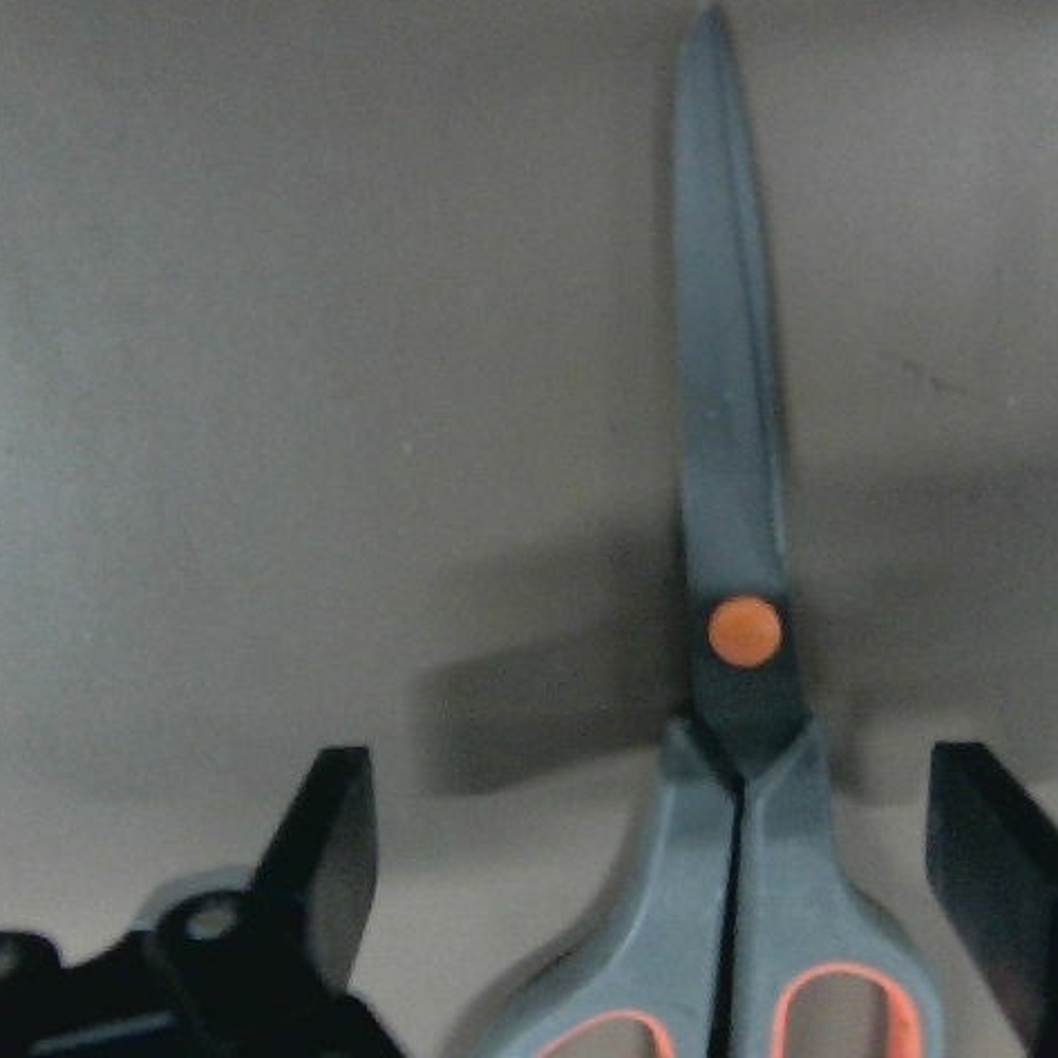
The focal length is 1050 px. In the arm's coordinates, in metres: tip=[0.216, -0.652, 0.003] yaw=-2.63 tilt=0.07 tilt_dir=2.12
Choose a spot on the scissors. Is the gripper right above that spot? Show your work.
Scissors: pixel (741, 911)
Going straight down, the gripper lands at: (652, 770)
Error right in the picture ≈ 0.014 m
Error up in the picture ≈ -0.023 m
Picture right, in the arm's axes = (cos(yaw), sin(yaw)) = (cos(-2.63), sin(-2.63)) = (-0.872, -0.490)
Picture up, in the arm's axes = (-sin(yaw), cos(yaw)) = (0.490, -0.872)
Move = error right × picture right + error up × picture up = 0.014 × (-0.872, -0.490) + (-0.023) × (0.490, -0.872) = (-0.023, 0.013) m
Target = tip + move = (0.216, -0.652) + (-0.023, 0.013) = (0.193, -0.639) m
Distance to move = √((-0.023)² + 0.013²) = 0.026 m
Lined up (within 0.02 m)? 0.026 ≥ 0.02, so no
